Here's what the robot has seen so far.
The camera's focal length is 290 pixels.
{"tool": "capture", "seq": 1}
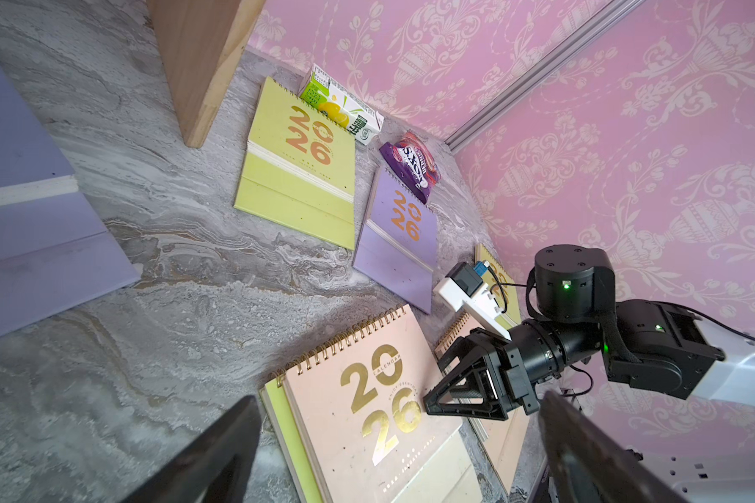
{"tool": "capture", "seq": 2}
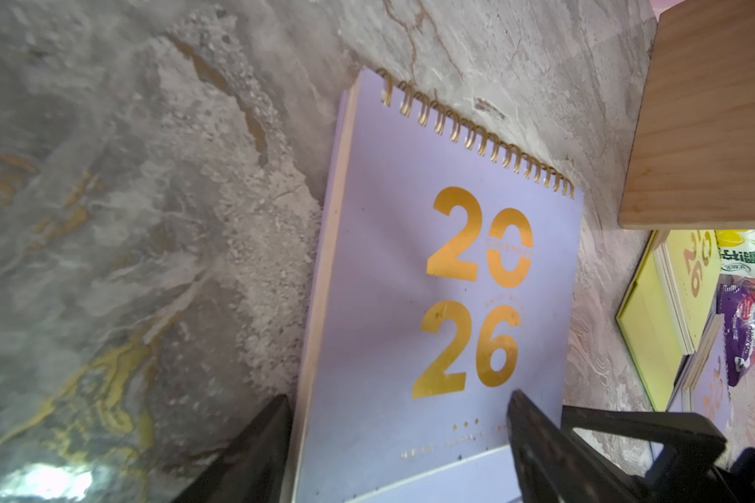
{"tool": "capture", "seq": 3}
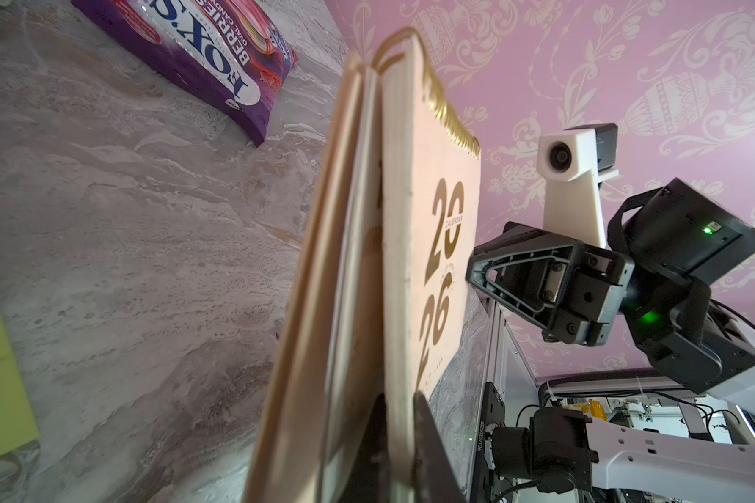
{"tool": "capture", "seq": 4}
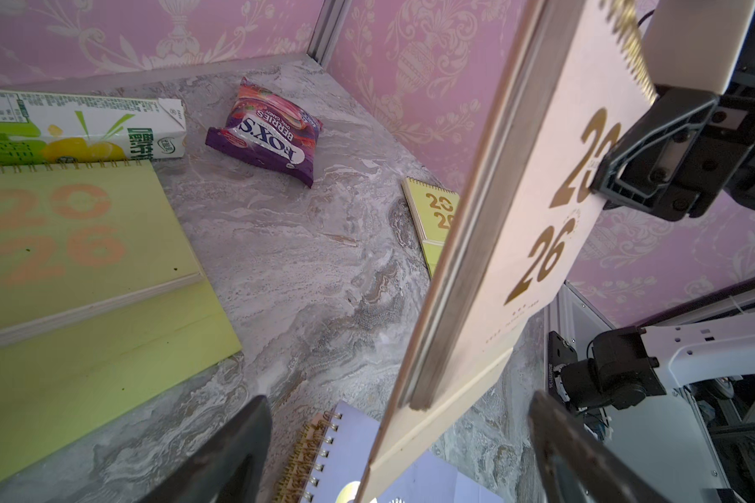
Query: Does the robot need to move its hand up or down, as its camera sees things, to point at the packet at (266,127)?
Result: Up
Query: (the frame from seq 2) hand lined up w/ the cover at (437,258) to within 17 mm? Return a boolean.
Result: False
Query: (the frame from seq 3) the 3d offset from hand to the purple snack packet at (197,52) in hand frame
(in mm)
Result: Left by 157 mm, up by 113 mm, forward by 195 mm
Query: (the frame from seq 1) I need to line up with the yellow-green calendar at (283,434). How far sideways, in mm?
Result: Left by 95 mm
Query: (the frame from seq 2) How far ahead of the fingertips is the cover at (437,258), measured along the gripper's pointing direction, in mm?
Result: 39 mm
